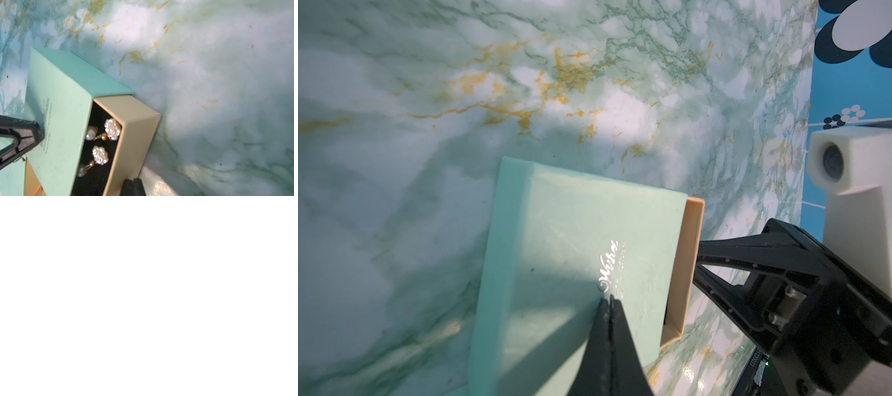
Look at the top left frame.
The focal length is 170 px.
How far up or down in the gripper frame must the TCP shift to be aligned with the drawer located at (x=139, y=123) (cm)? A rough figure will do. Tell me briefly. Move 4cm up.
